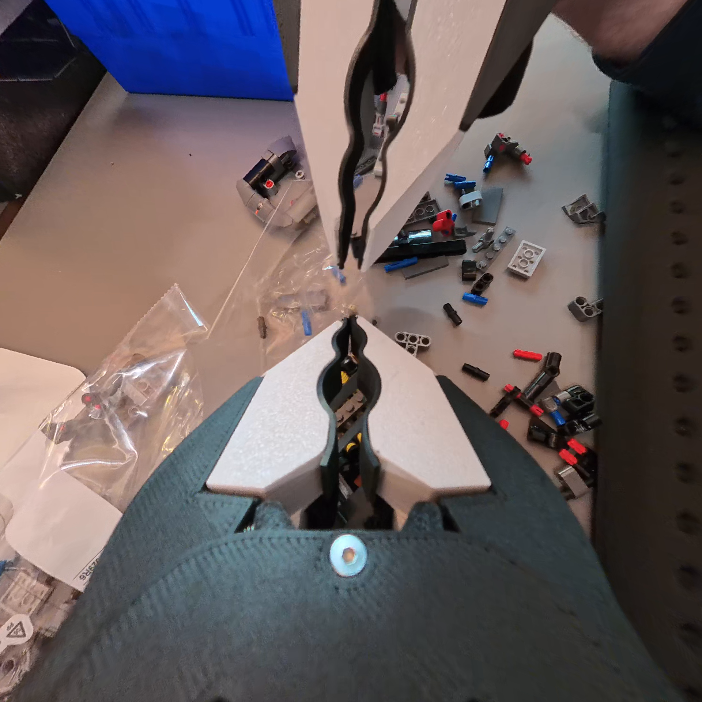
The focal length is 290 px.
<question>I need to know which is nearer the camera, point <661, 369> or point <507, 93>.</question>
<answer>point <507, 93></answer>
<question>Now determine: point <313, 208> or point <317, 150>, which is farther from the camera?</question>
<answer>point <313, 208></answer>
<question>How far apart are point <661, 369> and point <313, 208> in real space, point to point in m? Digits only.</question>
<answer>0.239</answer>
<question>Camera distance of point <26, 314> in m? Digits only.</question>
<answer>0.249</answer>
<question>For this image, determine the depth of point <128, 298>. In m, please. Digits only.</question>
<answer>0.240</answer>
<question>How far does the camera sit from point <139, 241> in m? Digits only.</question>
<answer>0.257</answer>
